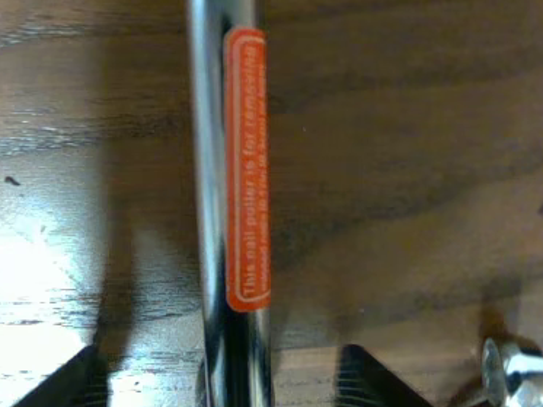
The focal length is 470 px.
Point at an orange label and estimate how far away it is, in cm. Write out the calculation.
Pixel: (245, 43)
Opposite edges: (245, 28), (249, 309)
Apparent size = √((249 − 245)² + (309 − 28)²) = 281 px
Real size ≈ 3.7 cm
Distance = focal length × real size ÷ apparent size = 470 × 3.7 ÷ 281 = 6.2 cm
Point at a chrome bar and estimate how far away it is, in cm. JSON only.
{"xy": [245, 353], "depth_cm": 6.7}
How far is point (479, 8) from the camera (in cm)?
8.0
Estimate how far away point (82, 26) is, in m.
0.078
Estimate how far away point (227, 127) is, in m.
0.062
